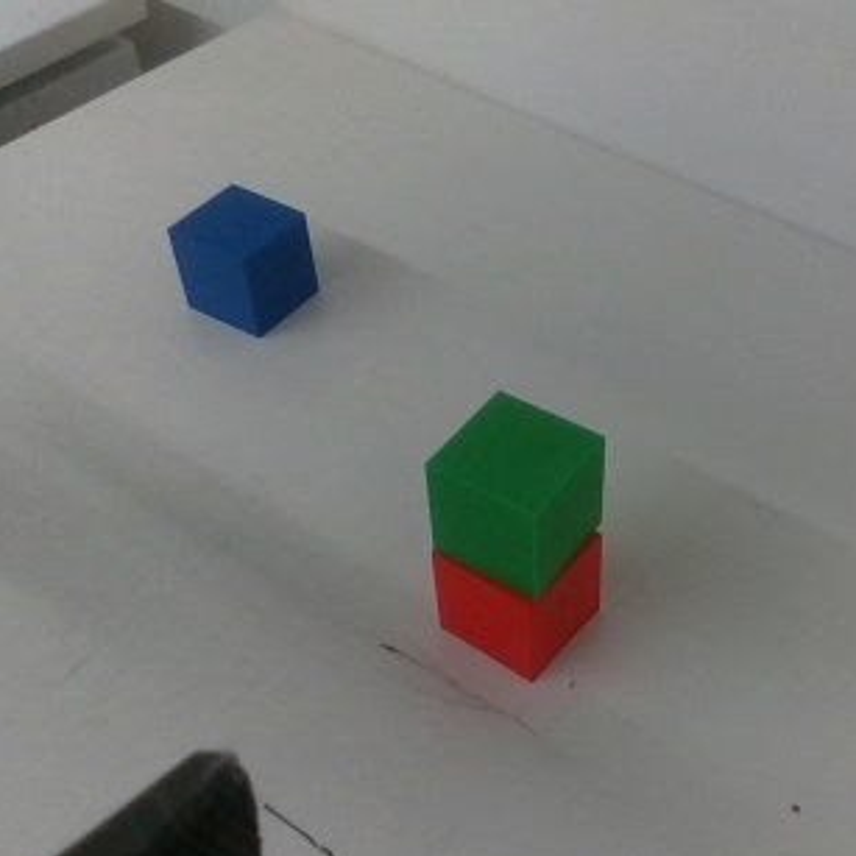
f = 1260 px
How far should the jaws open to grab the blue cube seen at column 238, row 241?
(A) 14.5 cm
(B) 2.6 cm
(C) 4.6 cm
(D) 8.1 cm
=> D
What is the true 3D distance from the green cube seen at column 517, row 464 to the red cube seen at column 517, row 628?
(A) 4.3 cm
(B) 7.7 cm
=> B
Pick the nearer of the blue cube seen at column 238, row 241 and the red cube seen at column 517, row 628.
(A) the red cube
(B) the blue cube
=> A
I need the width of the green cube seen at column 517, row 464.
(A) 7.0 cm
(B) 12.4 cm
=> A
